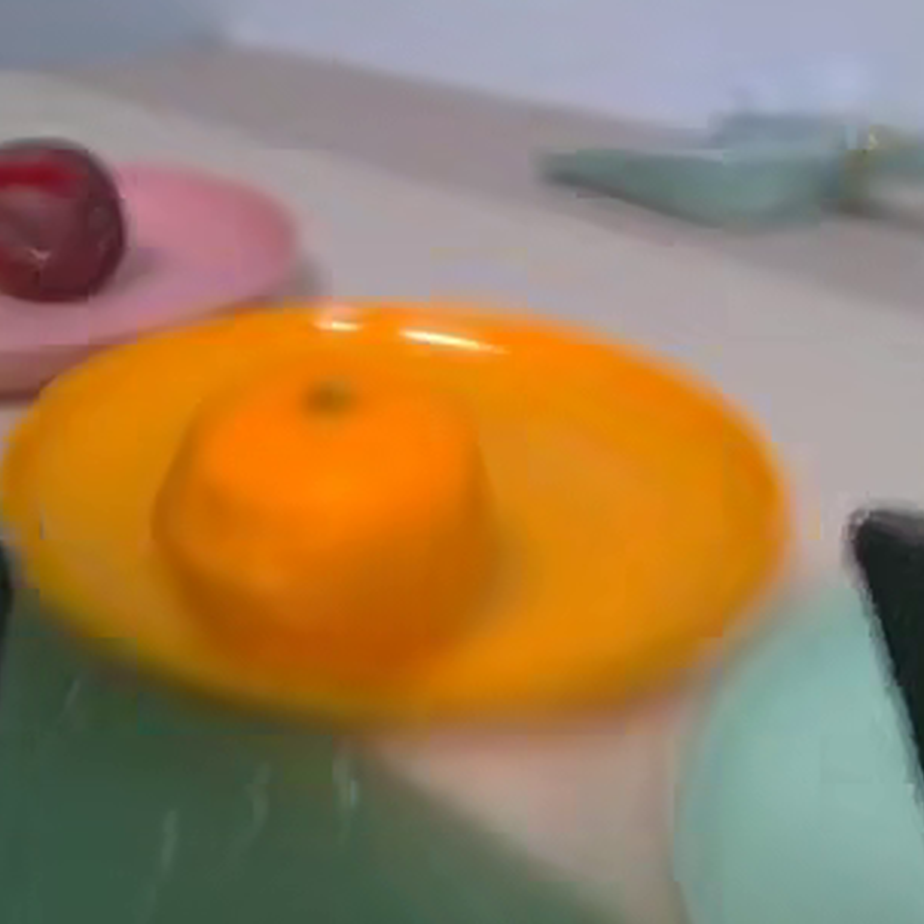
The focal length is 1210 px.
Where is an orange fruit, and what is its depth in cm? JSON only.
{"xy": [321, 507], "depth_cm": 22.7}
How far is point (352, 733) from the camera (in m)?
0.240
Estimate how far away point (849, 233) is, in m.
0.502
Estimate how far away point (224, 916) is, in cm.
20.2
